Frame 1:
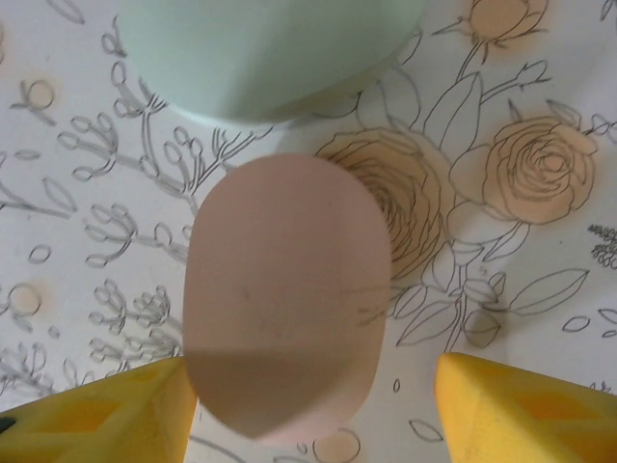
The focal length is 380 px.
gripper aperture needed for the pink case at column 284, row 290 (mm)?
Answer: 40 millimetres.
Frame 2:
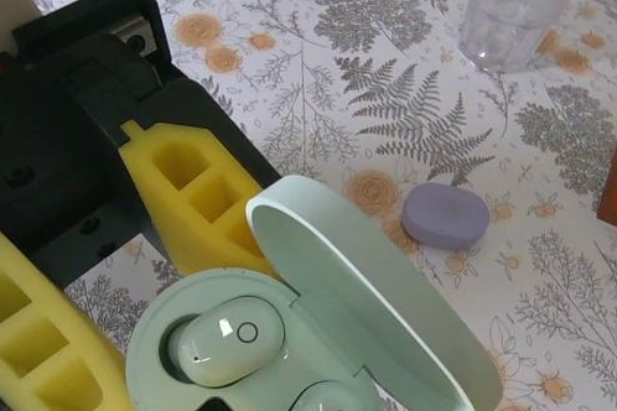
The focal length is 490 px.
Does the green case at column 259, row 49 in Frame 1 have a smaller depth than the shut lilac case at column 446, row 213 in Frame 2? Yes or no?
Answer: Yes.
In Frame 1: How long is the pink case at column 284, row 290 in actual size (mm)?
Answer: 57 millimetres.
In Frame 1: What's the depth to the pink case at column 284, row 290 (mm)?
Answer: 66 millimetres.
